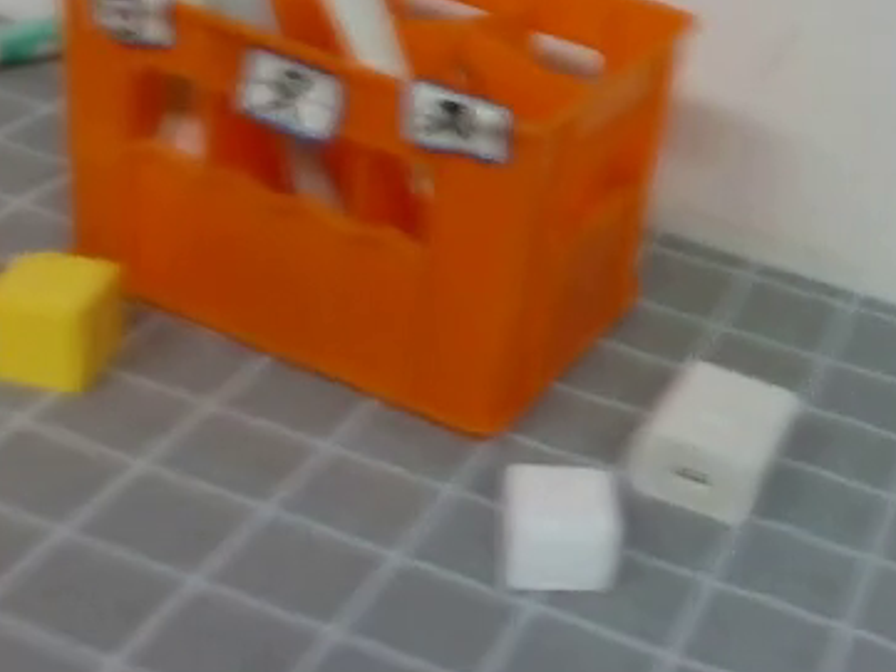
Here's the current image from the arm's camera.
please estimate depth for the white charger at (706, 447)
around 20.8 in

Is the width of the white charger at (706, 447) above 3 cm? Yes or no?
yes

